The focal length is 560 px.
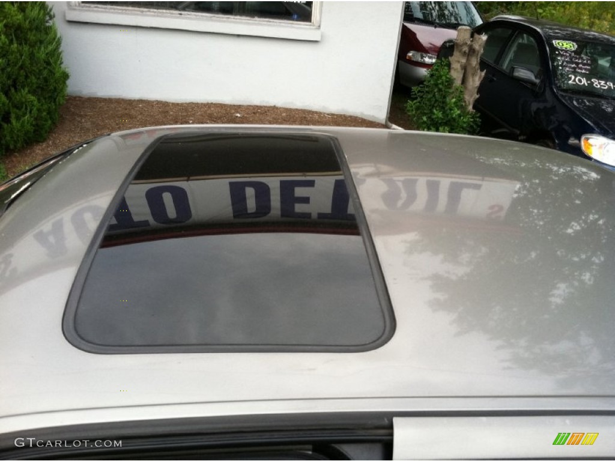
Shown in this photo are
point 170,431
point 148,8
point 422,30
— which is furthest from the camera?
point 422,30

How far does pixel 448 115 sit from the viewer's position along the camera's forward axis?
5.92 metres

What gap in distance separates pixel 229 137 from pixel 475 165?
1.04 m

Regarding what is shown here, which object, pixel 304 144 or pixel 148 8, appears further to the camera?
pixel 148 8

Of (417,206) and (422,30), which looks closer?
(417,206)

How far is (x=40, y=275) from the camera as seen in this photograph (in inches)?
57.5

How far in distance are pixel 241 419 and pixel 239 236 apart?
1.89 feet

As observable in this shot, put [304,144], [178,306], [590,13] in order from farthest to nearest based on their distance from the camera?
[590,13], [304,144], [178,306]

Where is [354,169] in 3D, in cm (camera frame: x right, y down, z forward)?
(17, -22, 207)

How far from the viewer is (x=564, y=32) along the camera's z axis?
20.8ft

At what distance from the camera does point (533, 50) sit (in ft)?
20.9

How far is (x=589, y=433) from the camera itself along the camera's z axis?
4.07ft

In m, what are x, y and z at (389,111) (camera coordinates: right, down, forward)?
(1.10, -1.59, 7.56)

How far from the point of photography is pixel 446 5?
372 inches

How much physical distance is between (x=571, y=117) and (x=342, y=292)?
4.80m

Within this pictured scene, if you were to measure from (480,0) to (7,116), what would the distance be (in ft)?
38.3

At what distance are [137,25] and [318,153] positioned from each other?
5.04m

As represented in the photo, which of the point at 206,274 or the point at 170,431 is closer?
the point at 170,431

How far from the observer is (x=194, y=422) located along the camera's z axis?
1170mm

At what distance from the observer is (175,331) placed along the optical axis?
132cm

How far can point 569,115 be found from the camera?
542cm

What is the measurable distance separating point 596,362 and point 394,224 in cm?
65

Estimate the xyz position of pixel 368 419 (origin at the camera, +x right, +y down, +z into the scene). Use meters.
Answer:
(0.13, 0.40, 1.20)
